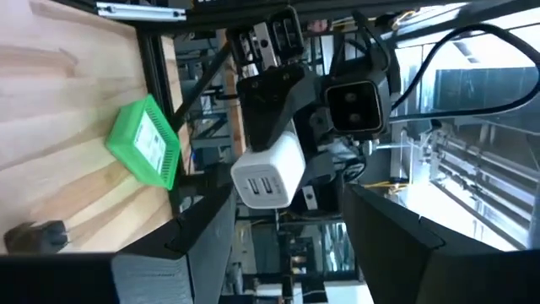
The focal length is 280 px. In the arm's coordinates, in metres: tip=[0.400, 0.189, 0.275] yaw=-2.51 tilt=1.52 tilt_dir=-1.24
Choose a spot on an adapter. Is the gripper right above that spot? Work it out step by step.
Adapter: pixel (269, 172)
Spot straight below the gripper: left of the picture
Gap right in the picture ≈ 0.014 m
Gap up in the picture ≈ 0.032 m
Picture right, in the arm's axes = (cos(yaw), sin(yaw)) = (cos(-2.51), sin(-2.51)) = (-0.807, -0.590)
Picture up, in the arm's axes = (-sin(yaw), cos(yaw)) = (0.590, -0.807)
Move = gap right × picture right + gap up × picture up = 0.014 × (-0.807, -0.590) + 0.032 × (0.590, -0.807) = (0.008, -0.034) m
Goal = tip + move = (0.400, 0.189) + (0.008, -0.034) = (0.408, 0.155) m
Length of the move = √(0.008² + (-0.034)²) = 0.035 m
Lined up (within 0.02 m)? 0.035 ≥ 0.02, so no
